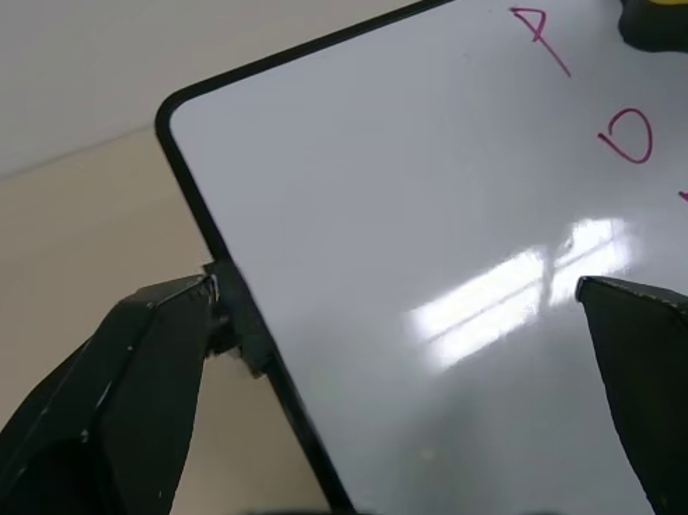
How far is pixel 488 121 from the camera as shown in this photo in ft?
0.59

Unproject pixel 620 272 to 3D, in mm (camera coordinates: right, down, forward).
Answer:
(81, 4, 159)

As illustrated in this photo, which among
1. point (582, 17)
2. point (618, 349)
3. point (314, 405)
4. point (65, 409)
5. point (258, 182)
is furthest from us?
point (582, 17)

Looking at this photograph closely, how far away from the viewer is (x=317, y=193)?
0.17m

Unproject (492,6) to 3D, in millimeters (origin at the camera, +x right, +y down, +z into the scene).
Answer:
(54, -92, 198)

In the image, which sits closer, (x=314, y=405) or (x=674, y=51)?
(x=314, y=405)

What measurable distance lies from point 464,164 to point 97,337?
0.423 feet

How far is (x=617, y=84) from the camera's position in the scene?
0.18 meters

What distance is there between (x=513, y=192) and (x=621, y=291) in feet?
0.27

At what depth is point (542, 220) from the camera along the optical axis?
0.542 ft

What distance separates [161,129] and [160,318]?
11.4 cm

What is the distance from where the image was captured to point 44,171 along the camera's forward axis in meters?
0.39

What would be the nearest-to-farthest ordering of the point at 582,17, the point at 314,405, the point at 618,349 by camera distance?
the point at 618,349 → the point at 314,405 → the point at 582,17

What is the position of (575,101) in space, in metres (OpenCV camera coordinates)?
(0.078, -0.053, 0.182)

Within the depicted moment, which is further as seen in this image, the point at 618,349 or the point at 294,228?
the point at 294,228

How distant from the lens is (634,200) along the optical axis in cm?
16.8

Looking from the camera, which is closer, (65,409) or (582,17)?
(65,409)

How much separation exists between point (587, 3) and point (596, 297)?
0.15 m

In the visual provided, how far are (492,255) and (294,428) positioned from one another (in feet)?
0.24

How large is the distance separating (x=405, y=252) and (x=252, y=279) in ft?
0.15

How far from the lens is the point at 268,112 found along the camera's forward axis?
179 mm

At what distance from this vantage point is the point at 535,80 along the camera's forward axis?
7.29 inches

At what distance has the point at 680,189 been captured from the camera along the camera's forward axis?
170 millimetres
